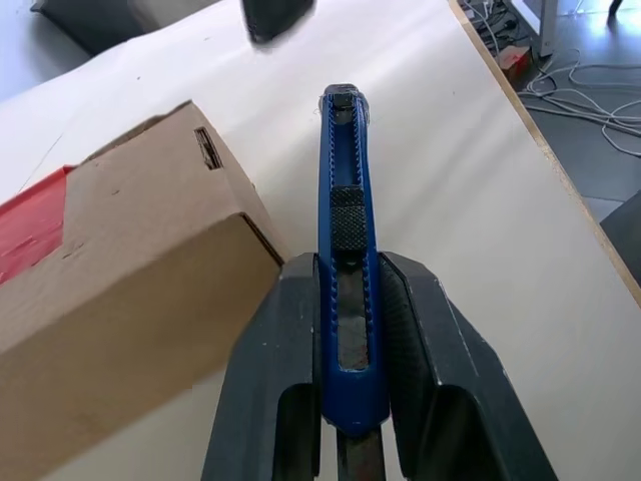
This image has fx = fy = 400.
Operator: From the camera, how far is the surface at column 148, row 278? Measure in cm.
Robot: 11.3 cm.
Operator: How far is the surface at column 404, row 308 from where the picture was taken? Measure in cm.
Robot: 7.1 cm.
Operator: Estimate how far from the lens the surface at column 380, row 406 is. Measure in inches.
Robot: 2.8 in.
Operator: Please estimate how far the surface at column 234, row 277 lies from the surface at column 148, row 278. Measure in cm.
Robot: 2.4 cm.
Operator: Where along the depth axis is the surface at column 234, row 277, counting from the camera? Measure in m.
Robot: 0.119 m.
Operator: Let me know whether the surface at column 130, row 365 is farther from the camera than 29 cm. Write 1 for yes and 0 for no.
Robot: 0
